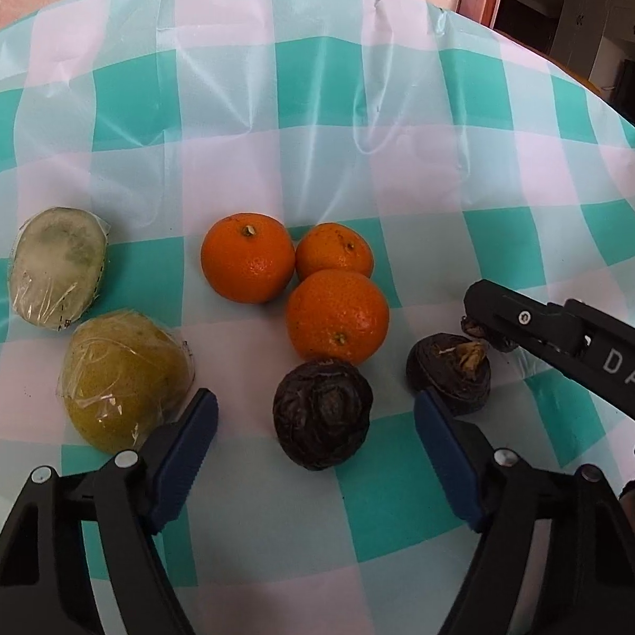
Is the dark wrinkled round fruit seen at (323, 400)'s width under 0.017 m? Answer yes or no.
no
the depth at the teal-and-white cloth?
roughly 0.139 m
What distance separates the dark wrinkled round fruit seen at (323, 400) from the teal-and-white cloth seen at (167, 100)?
roughly 0.174 m
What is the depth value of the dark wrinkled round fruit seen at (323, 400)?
roughly 0.106 m
